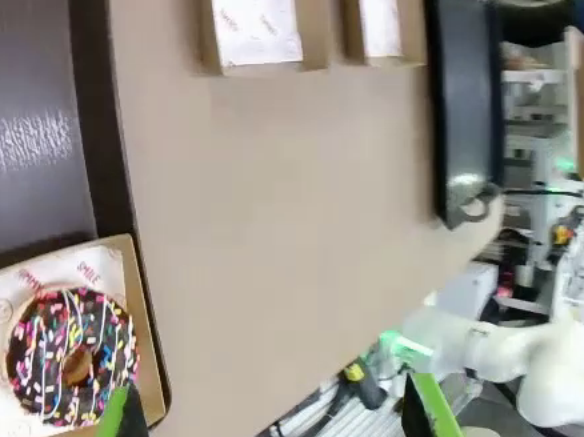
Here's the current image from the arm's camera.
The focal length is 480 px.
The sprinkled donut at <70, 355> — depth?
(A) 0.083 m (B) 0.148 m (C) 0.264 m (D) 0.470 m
C
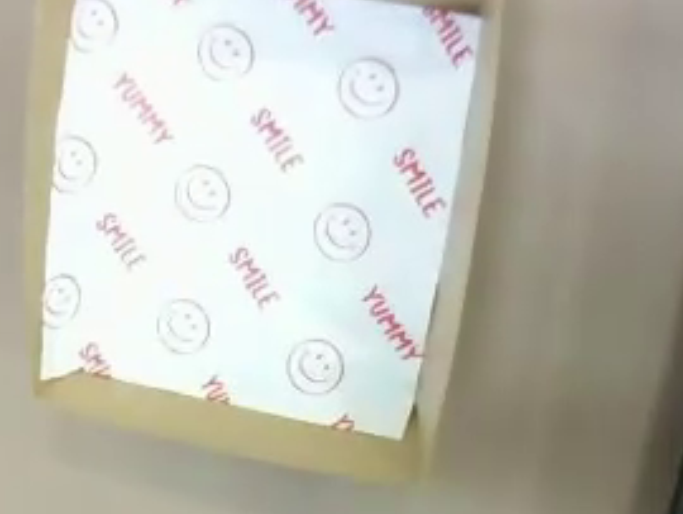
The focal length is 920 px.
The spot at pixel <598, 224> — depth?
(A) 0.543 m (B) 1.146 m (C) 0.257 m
C
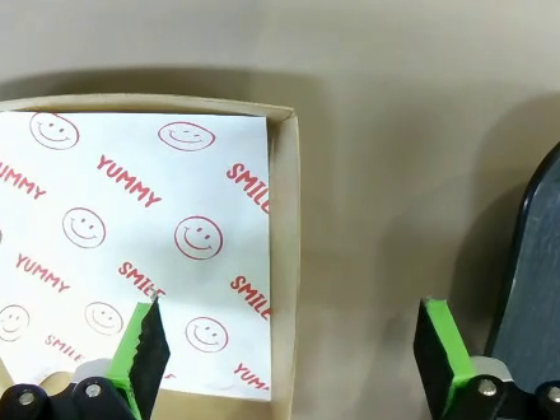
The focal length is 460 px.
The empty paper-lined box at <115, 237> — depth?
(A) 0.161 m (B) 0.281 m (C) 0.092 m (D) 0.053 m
A
